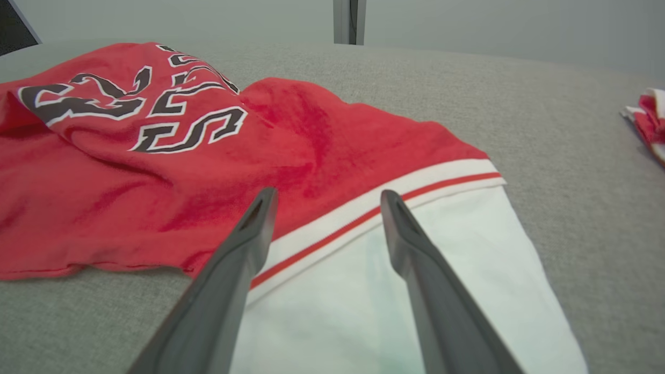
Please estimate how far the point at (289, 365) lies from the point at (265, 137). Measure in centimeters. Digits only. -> 11.2
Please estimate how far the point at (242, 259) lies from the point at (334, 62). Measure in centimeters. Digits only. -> 25.3
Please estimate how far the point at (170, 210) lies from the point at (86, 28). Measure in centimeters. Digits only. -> 100.0
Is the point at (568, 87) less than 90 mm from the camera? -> No
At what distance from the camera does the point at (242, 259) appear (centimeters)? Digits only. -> 7.6
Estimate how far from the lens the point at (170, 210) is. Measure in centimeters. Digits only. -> 13.3
